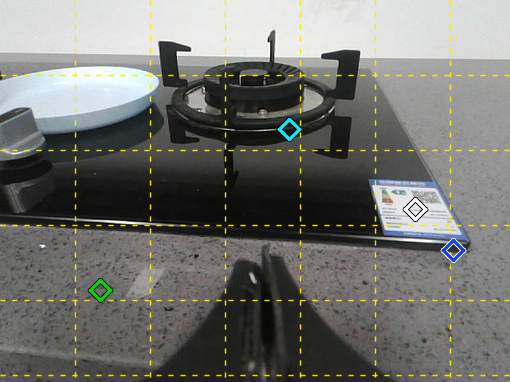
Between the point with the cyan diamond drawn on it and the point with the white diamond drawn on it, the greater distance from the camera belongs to the point with the cyan diamond drawn on it.
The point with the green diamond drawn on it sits 7.8 in from the camera.
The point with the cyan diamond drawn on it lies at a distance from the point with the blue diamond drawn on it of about 7.3 in.
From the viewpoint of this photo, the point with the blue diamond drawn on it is 8.9 in away.
